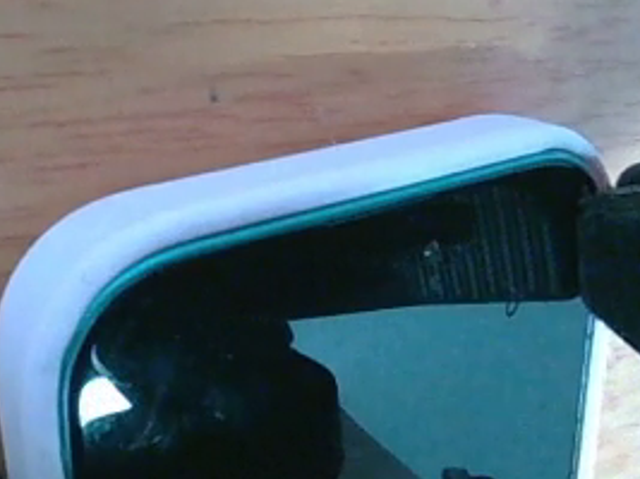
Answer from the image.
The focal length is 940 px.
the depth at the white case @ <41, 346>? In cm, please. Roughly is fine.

8 cm.

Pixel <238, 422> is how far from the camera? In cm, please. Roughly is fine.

9 cm.

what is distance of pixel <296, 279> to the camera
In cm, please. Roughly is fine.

9 cm.

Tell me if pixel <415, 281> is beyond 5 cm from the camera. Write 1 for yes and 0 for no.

1

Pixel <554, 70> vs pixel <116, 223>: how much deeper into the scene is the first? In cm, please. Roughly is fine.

4 cm.

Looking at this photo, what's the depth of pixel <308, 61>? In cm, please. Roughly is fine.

10 cm.

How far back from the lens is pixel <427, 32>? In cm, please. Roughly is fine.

11 cm.

